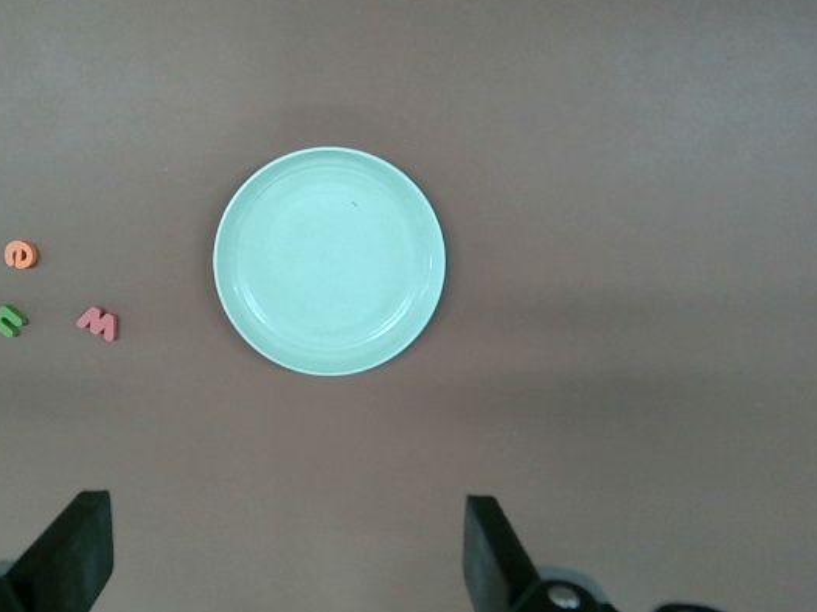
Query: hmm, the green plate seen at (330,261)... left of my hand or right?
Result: Right.
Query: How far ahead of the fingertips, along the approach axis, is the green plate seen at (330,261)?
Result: 37.8cm.
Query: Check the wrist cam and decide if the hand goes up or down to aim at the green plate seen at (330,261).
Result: Up.
